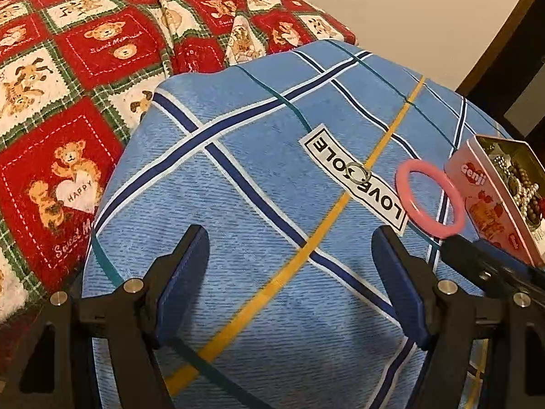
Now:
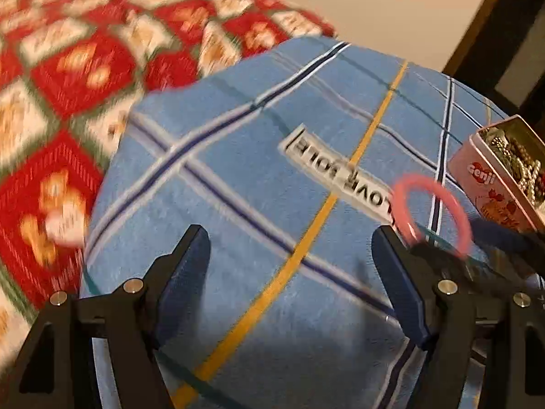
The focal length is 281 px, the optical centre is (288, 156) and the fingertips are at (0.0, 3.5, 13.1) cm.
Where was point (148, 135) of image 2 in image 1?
[172, 114]
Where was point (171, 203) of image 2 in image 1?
[192, 182]
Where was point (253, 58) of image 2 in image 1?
[278, 55]
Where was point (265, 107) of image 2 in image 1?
[289, 103]
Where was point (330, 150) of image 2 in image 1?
[346, 152]
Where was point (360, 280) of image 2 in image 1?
[364, 277]
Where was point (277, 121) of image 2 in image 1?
[300, 117]
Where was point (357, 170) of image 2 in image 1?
[371, 174]
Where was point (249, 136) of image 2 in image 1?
[272, 128]
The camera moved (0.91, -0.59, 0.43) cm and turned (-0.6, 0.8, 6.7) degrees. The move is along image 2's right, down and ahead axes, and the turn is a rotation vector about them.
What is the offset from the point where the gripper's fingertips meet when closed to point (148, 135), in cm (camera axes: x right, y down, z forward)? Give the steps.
Match in image 1: (172, 114)
Lens distortion: too large to triangulate
Estimated depth ≈ 14.1 cm
Right of the camera ≈ -7.7 cm
Down from the camera ≈ -1.1 cm
Offset = (right, down, depth) - fingertips = (-7.7, -1.1, 14.1) - (0.0, 3.5, 13.1) = (-7.7, -4.6, 1.0) cm
Would the fingertips close on that exact spot? no
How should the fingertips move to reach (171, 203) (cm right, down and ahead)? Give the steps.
Match in image 1: (192, 182)
Lens distortion: too large to triangulate
Estimated depth ≈ 12.6 cm
Right of the camera ≈ -5.7 cm
Down from the camera ≈ 2.3 cm
Offset = (right, down, depth) - fingertips = (-5.7, 2.3, 12.6) - (0.0, 3.5, 13.1) = (-5.7, -1.2, -0.5) cm
Would the fingertips close on that exact spot? no
